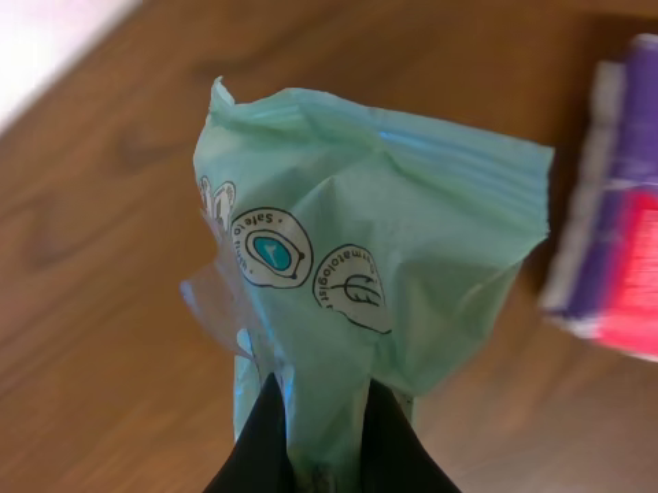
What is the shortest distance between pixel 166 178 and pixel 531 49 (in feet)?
0.739

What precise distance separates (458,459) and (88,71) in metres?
0.332

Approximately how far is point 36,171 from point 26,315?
0.323 ft

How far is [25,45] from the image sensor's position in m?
0.277

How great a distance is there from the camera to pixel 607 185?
19.4 cm

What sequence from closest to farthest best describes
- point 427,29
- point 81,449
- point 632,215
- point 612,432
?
point 632,215 → point 612,432 → point 427,29 → point 81,449

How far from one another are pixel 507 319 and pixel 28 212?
31.2 centimetres

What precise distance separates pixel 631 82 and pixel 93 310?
1.048 feet

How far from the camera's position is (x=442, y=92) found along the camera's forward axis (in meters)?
0.251

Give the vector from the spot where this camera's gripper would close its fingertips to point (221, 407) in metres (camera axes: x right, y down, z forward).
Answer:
(-0.061, 0.062, 0.168)

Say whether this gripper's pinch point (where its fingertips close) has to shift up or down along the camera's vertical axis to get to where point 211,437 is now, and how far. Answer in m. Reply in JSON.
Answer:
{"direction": "down", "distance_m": 0.080}

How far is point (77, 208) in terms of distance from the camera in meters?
0.289

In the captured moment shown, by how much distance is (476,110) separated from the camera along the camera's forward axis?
247 mm

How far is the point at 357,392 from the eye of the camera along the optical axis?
0.073m

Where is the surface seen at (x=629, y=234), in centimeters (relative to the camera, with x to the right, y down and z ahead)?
(12.2, -0.5, 18.4)

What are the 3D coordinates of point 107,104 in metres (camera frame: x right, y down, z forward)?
(-0.147, -0.094, 0.289)

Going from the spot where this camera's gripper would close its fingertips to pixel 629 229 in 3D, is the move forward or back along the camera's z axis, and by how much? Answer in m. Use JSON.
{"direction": "forward", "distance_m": 0.089}

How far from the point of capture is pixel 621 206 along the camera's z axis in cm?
18.8

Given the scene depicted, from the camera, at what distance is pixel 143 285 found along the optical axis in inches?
10.91

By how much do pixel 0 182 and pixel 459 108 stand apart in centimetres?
30.9

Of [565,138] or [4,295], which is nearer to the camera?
[565,138]

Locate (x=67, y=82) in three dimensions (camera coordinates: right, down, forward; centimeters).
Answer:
(-17.9, -11.2, 29.5)

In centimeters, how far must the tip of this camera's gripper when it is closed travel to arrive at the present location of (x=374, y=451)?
3.0

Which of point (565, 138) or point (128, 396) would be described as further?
point (128, 396)

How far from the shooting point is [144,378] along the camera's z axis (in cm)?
27.3

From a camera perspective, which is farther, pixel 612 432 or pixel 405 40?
pixel 405 40

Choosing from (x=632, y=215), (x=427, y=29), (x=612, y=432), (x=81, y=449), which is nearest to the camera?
(x=632, y=215)
